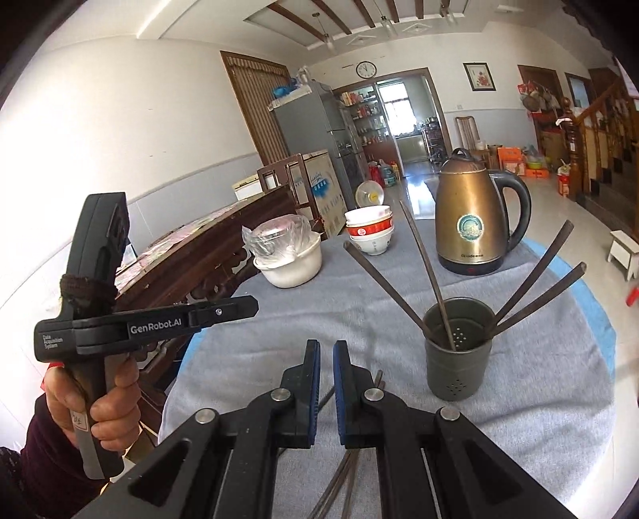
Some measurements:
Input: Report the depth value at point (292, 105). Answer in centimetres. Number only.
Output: 240.3
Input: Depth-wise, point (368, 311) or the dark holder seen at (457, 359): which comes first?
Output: dark holder seen at (457, 359)
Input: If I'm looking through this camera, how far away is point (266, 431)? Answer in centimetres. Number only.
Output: 6.1
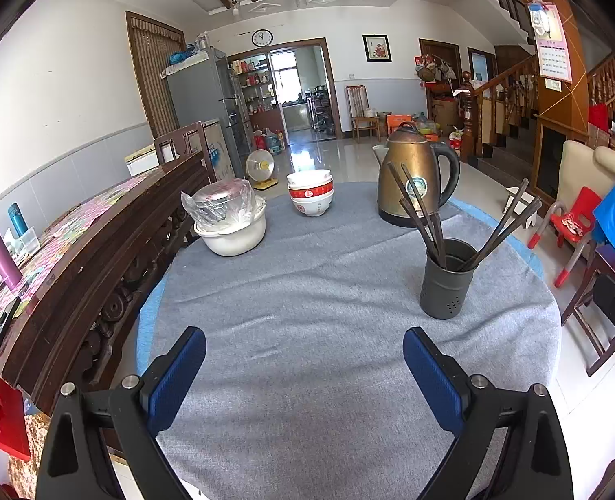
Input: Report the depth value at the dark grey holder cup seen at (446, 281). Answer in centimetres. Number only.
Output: 29.7
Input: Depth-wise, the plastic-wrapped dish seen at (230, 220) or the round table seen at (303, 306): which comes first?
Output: round table
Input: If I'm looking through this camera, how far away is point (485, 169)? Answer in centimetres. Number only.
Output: 228.4
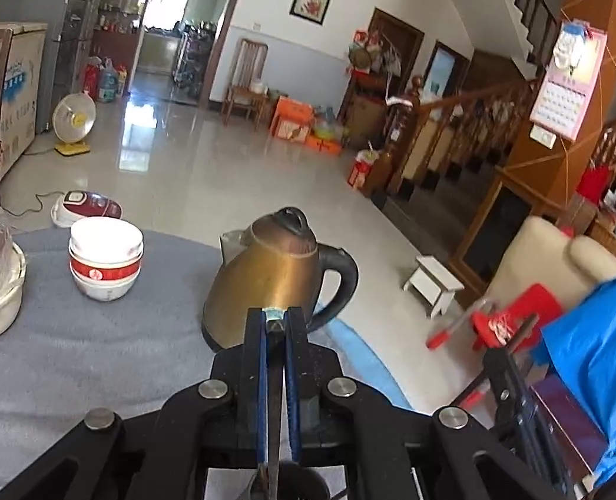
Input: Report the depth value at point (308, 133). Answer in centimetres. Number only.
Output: 424.9
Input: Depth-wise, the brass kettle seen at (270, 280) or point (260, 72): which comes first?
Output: brass kettle seen at (270, 280)
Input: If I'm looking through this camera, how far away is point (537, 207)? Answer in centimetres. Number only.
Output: 177.5
